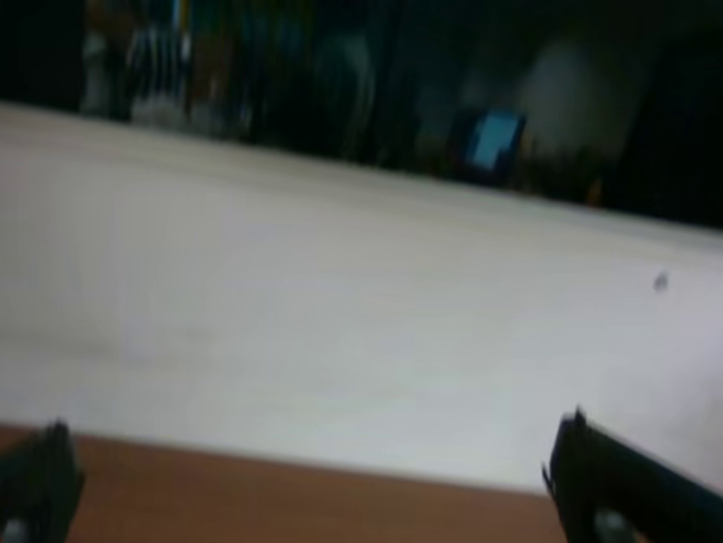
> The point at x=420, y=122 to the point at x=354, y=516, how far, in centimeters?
48.2 centimetres
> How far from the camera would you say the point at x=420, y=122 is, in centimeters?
59.5 centimetres
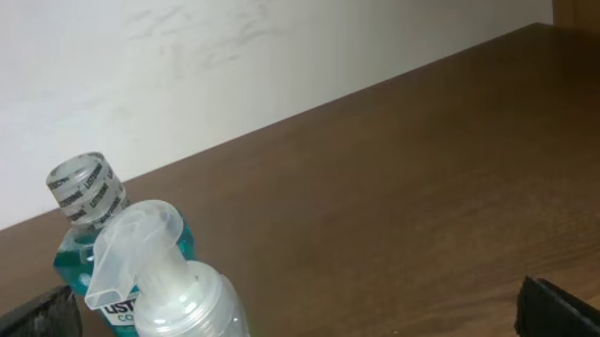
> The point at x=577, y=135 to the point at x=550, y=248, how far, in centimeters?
16.0 centimetres
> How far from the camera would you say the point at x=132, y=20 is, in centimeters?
53.0 centimetres
